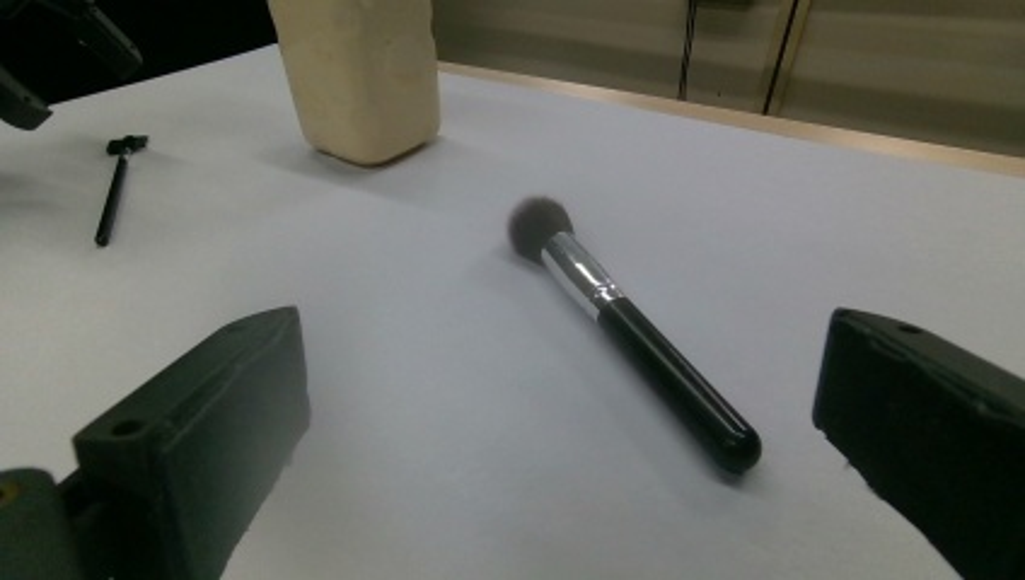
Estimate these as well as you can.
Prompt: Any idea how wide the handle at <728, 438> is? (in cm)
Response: 1.5 cm

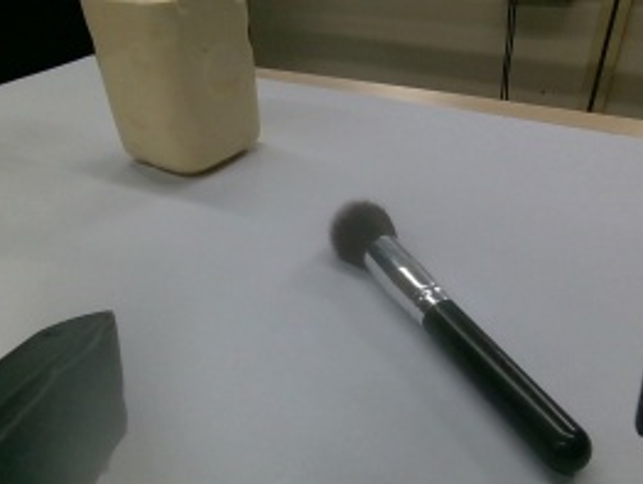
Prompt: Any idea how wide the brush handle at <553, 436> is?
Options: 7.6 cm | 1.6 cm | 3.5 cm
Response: 1.6 cm

